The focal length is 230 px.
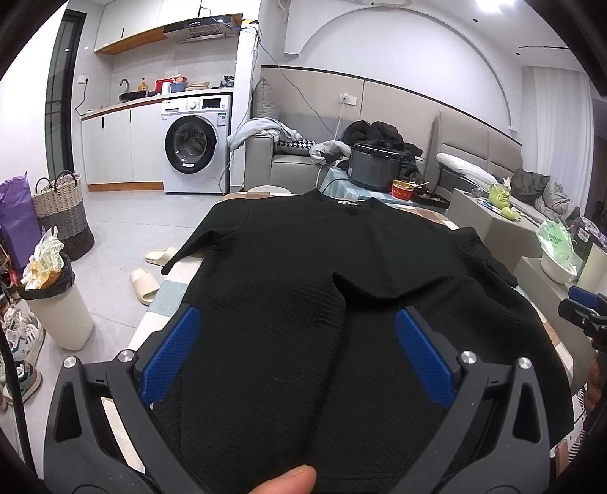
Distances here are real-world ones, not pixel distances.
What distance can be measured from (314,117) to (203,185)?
1.455m

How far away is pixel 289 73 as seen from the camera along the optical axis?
2267mm

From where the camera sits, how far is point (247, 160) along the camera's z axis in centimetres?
172.6

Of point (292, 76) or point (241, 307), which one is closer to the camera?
point (241, 307)

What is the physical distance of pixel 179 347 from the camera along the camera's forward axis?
8.8cm

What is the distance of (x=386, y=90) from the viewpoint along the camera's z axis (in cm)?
232.9

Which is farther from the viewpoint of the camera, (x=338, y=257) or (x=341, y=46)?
(x=341, y=46)

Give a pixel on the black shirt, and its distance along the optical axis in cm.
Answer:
(341, 266), 40.1 cm

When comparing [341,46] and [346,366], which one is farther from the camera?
[341,46]

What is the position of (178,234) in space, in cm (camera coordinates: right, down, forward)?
(-83.7, -4.4, 150.1)

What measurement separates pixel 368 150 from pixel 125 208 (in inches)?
86.27

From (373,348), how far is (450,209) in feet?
3.165

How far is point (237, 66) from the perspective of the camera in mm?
1591

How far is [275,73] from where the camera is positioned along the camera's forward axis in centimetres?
225.7

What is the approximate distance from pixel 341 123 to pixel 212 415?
9.290 ft

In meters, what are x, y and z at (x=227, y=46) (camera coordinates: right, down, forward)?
(-0.847, -2.378, 2.005)

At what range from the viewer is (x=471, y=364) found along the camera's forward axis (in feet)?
0.199

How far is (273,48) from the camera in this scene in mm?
2098
